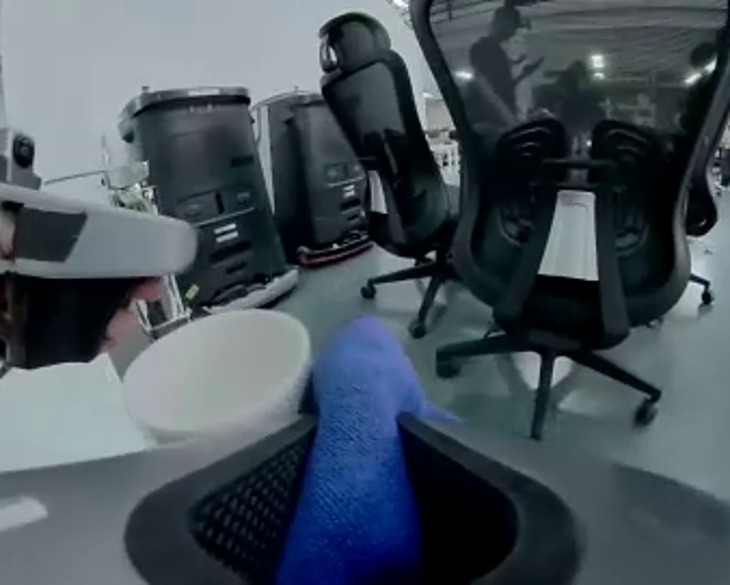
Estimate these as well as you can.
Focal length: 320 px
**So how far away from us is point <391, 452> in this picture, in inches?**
3.8 inches from the camera.

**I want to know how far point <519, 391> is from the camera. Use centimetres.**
Close to 91.3 centimetres.

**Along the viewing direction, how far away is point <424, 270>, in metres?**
It's about 1.486 metres away.

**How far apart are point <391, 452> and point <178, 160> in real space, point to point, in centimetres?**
Best guess: 139.1 centimetres.

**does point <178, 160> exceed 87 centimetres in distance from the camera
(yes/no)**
Yes

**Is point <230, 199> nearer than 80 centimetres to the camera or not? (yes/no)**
No

